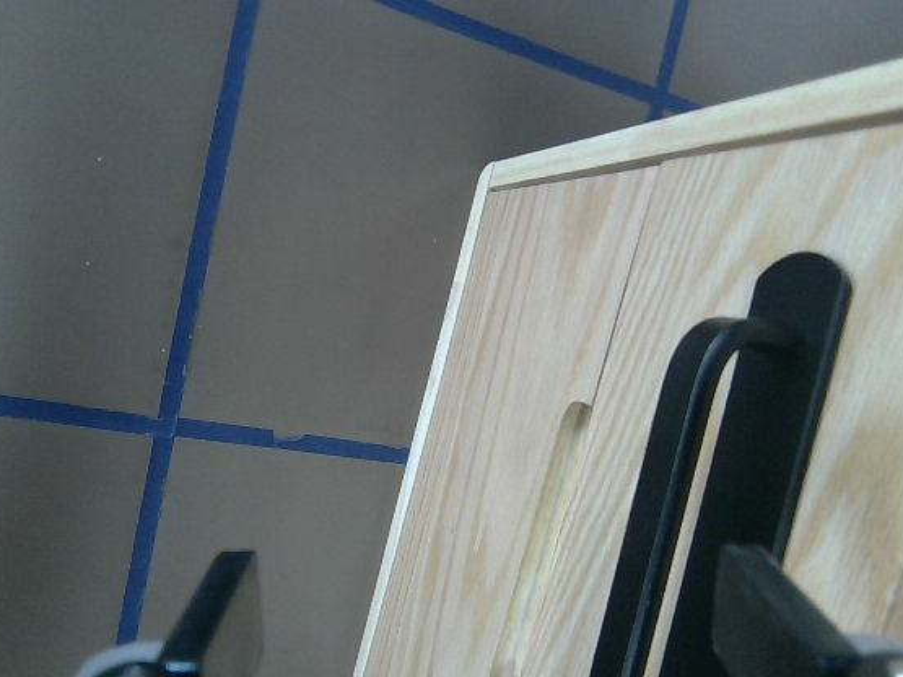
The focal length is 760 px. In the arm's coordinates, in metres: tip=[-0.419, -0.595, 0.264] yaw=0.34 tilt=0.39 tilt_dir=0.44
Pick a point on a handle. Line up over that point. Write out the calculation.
Handle: at (776, 409)
Going straight down, the gripper lands at: (276, 389)
Offset right in the image ≈ 0.083 m
Offset up in the image ≈ 0.027 m (measured in the arm's xy plane; from this camera angle, the point appears below the landing spot)
Image right, in the arm's axes = (cos(yaw), sin(yaw)) = (cos(0.34), sin(0.34)) = (0.943, 0.333)
Image up, in the arm's axes = (-sin(yaw), cos(yaw)) = (-0.333, 0.943)
Move = offset right × image right + offset up × image up = 0.083 × (0.943, 0.333) + 0.027 × (-0.333, 0.943) = (0.069, 0.053) m
New position = tip + move = (-0.419, -0.595) + (0.069, 0.053) = (-0.350, -0.542) m
Length of the move = √(0.069² + 0.053²) = 0.087 m
Lined up before moving (within 0.02 m)? 0.087 ≥ 0.02, so no
